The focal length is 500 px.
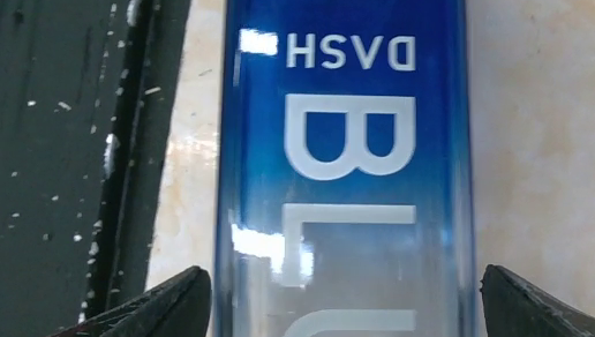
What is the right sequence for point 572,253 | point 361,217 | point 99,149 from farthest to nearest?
point 99,149
point 572,253
point 361,217

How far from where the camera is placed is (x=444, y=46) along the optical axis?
0.12 m

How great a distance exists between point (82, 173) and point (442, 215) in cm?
16.8

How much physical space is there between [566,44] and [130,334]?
210 millimetres

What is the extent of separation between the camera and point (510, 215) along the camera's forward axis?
0.21 metres

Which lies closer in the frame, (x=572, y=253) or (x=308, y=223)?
(x=308, y=223)

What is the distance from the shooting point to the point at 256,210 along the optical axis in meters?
0.11

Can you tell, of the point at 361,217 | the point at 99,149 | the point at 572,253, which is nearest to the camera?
the point at 361,217

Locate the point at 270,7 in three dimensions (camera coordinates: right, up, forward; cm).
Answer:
(-0.6, 3.8, 12.3)

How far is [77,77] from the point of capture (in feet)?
0.75

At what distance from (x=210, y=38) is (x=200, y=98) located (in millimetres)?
27

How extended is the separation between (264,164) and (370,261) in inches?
1.27

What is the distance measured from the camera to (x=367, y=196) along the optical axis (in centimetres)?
11.1

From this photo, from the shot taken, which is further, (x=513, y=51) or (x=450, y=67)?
(x=513, y=51)

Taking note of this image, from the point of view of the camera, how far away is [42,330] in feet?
0.71

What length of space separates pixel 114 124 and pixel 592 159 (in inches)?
8.21

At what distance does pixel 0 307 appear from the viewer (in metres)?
0.22

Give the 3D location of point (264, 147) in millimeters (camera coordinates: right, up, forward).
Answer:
(-7, 5, 116)

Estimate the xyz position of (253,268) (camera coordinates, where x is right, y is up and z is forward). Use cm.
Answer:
(-1.0, -2.2, 11.2)

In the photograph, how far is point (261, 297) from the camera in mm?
111

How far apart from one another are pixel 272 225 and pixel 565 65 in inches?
6.68

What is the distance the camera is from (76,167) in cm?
22.5

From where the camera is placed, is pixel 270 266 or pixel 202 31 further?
pixel 202 31
